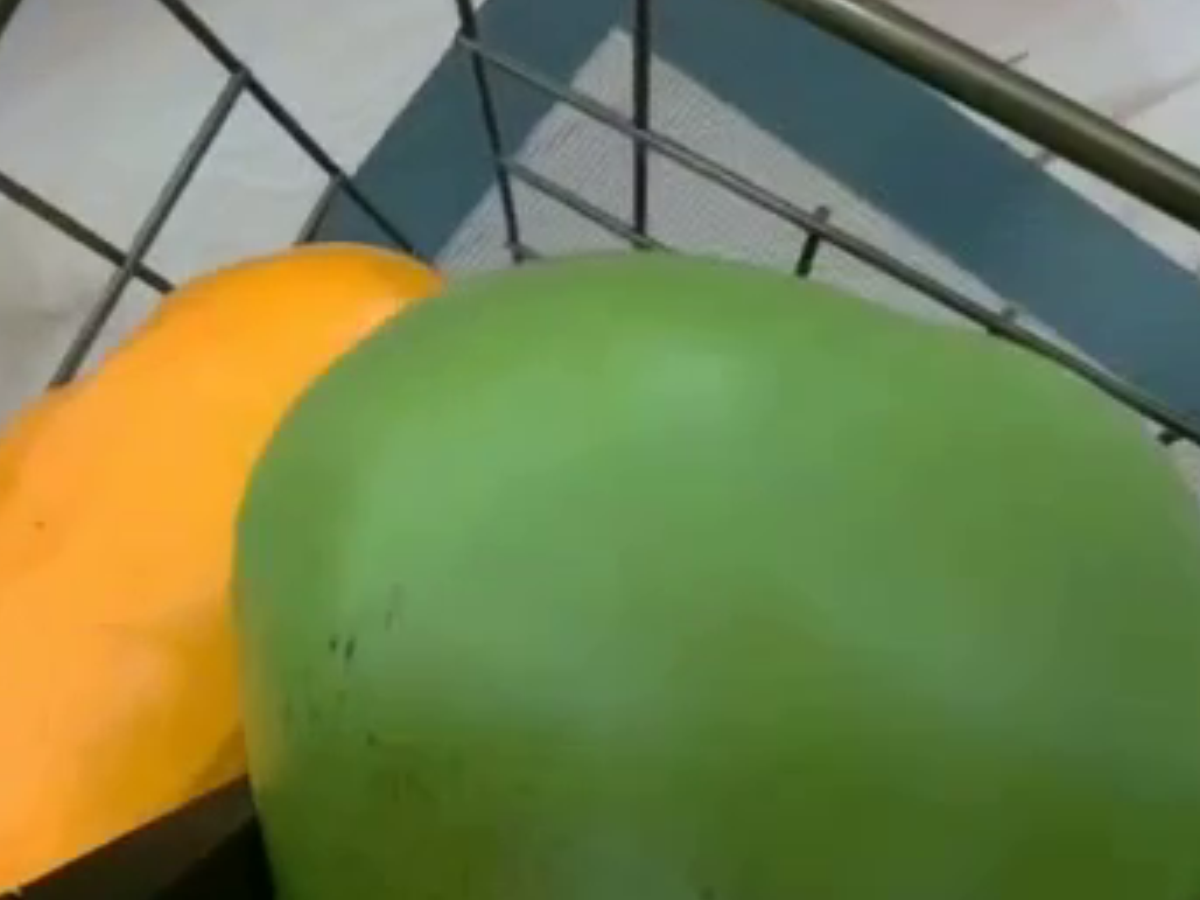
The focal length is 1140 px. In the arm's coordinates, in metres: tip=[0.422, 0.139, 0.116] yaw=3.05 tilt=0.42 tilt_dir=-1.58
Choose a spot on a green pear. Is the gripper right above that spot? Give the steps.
Green pear: pixel (753, 702)
Going straight down, the gripper lands at: (723, 800)
Error right in the image ≈ 0.000 m
Error up in the image ≈ 0.010 m
Image right, in the arm's axes = (cos(yaw), sin(yaw)) = (cos(3.05), sin(3.05)) = (-0.996, 0.091)
Image up, in the arm's axes = (-sin(yaw), cos(yaw)) = (-0.091, -0.996)
Move = error right × image right + error up × image up = 0.000 × (-0.996, 0.091) + 0.010 × (-0.091, -0.996) = (-0.001, -0.010) m
Goal = tip + move = (0.422, 0.139) + (-0.001, -0.010) = (0.421, 0.129) m
Length of the move = √((-0.001)² + (-0.010)²) = 0.010 m
Lined up (within 0.02 m)? 0.010 < 0.02, so yes
